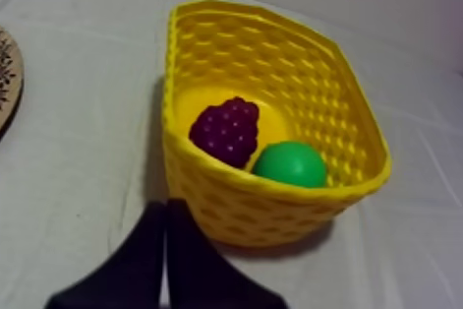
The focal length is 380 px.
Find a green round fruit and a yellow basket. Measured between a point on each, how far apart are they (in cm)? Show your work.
Green round fruit: at (289, 164), depth ≈ 28.2 cm
Yellow basket: at (330, 116), depth ≈ 34.8 cm
Difference in the image plane ≈ 7.2 cm
Depth difference = 34.8 - 28.2 = 6.6 cm
Straight-line distance = √(difference in the image plane² + depth difference²) = √(7.2² + 6.6²) = 9.8 cm
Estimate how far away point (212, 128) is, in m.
0.312
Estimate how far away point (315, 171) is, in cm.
28.1
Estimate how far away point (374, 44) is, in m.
0.614
